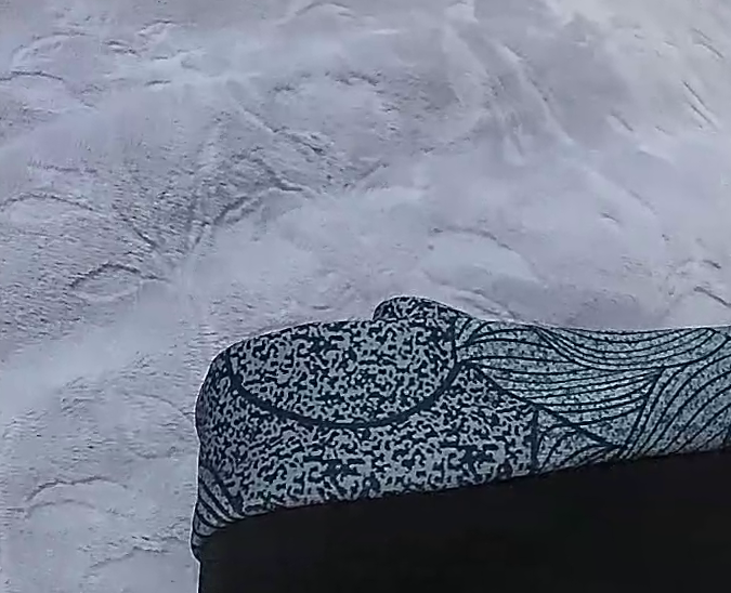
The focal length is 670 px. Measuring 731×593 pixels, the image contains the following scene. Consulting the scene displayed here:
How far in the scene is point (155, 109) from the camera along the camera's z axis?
0.663 feet

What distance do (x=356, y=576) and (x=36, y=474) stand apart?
8.3 centimetres

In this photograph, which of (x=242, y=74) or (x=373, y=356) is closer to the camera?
(x=373, y=356)

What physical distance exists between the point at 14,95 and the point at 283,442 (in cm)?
14.8

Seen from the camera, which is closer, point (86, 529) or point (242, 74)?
point (86, 529)

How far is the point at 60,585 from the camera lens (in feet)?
0.442

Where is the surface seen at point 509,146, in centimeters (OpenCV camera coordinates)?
(5.3, -5.5, 23.3)

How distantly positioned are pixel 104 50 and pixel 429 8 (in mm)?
128

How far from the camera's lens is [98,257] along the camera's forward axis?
0.579 feet

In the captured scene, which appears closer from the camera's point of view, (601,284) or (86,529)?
(86,529)

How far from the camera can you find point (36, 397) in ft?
0.506

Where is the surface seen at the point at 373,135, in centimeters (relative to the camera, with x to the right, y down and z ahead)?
(0.5, -5.3, 21.9)

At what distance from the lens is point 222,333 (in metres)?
0.176

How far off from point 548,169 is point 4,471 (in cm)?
20.0

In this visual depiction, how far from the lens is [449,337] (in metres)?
0.163

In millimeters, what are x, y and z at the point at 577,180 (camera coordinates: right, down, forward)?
(78, -45, 234)

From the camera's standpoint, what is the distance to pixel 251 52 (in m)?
0.224

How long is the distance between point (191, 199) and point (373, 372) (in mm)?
79

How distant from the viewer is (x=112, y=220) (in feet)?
0.597

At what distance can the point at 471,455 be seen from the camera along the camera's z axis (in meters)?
0.147

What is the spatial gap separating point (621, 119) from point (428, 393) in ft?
0.568
